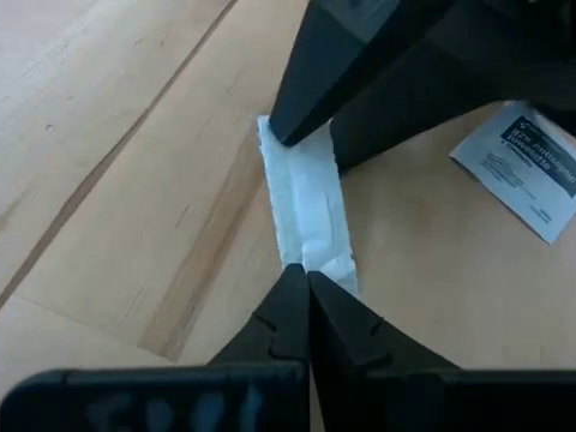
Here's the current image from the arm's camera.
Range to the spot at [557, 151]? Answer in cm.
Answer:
It's 13.7 centimeters away.
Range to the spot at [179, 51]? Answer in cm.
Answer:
It's 11.2 centimeters away.
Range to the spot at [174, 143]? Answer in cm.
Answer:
It's 9.6 centimeters away.
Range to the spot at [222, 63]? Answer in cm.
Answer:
It's 11.5 centimeters away.
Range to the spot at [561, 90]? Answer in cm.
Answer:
It's 10.9 centimeters away.
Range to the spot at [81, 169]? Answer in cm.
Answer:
It's 8.7 centimeters away.
